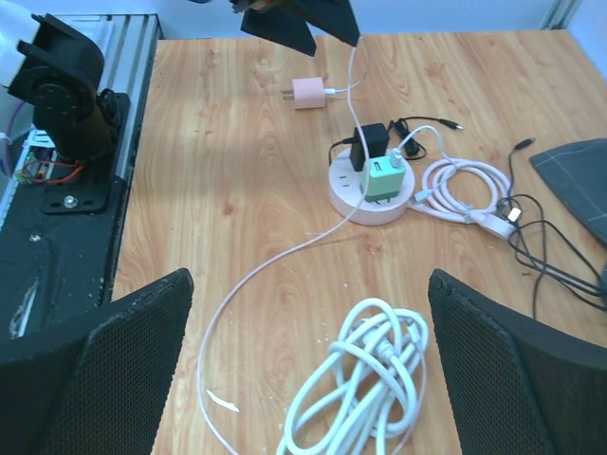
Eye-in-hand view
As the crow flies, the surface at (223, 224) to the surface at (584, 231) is 42.3 cm.
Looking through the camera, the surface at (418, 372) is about 37.9 cm away.
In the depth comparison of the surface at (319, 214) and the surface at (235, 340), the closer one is the surface at (235, 340).
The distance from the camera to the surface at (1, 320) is 40.0 cm.
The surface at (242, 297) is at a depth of 41.9 cm.
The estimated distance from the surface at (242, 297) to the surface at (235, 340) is 4.5 cm.
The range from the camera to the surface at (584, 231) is 46.3 cm.
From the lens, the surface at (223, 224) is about 46.8 cm away.
